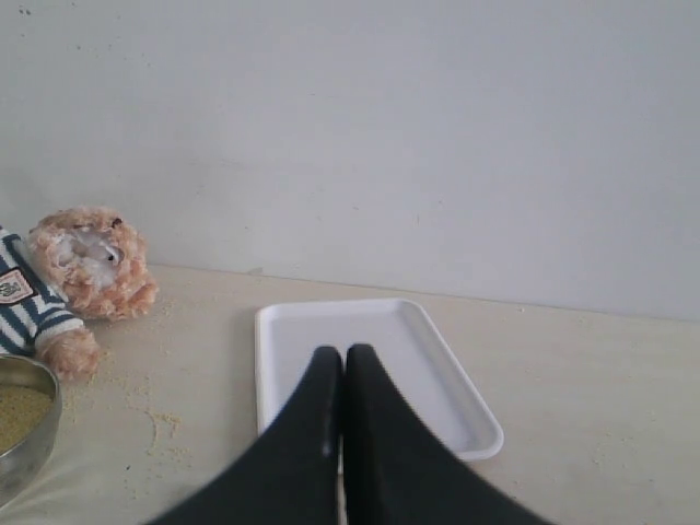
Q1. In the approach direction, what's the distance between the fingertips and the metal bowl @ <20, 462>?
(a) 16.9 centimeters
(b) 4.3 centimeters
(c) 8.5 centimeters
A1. a

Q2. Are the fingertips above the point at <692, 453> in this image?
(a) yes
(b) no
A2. a

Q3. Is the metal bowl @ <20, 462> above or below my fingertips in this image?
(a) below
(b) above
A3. a

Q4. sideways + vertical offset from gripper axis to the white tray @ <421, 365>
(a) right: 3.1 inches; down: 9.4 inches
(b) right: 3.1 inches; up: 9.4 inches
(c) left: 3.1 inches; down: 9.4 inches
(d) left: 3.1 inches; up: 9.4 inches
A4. a

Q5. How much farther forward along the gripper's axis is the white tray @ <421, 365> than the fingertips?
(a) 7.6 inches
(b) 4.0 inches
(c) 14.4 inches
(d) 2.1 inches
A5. c

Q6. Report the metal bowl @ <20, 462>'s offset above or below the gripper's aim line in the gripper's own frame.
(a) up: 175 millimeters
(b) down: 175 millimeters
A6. b

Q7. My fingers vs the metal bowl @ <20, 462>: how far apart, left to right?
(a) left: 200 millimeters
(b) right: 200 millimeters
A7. a

